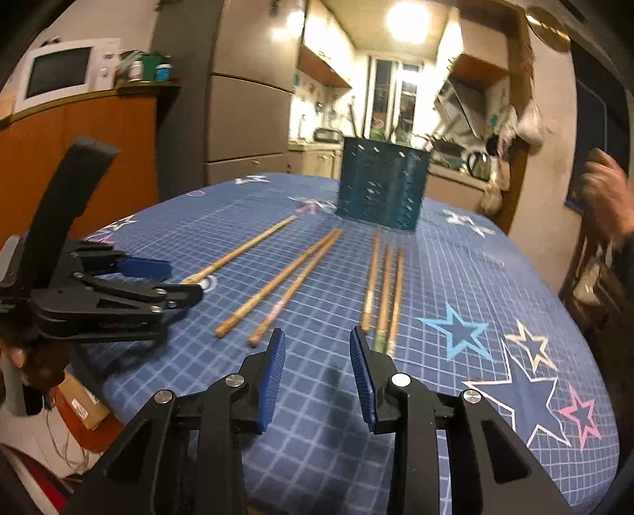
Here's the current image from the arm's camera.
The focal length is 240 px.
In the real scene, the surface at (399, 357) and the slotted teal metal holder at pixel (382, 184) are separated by 0.28 m, point to point.
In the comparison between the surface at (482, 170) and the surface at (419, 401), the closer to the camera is the surface at (419, 401).
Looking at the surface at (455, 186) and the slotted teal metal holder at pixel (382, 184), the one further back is the surface at (455, 186).
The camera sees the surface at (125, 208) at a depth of 0.70 m.
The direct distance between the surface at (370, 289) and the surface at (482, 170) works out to 1.66 m.
